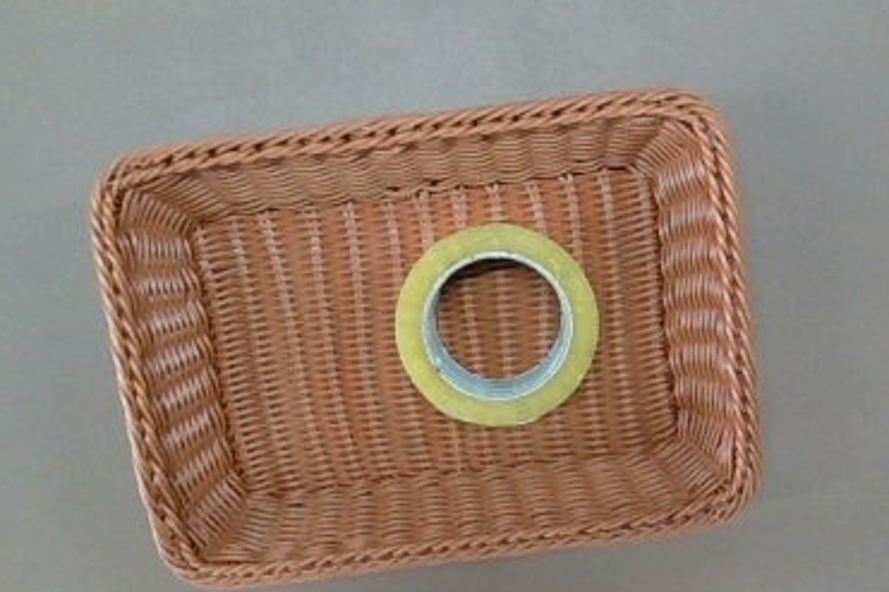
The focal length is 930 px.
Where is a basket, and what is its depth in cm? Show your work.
Position in the image: (192, 379)
Edge pixels: (119, 376), (747, 299)
Apparent span = √((747 - 119)² + (376 - 299)²) = 633 px
True span ≈ 34.0 cm
Depth = focal length × true span / apparent span = 930 × 34.0 / 633 = 50.0 cm
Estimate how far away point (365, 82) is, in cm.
54.4
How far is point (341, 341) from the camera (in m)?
0.560
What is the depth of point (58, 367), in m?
0.558
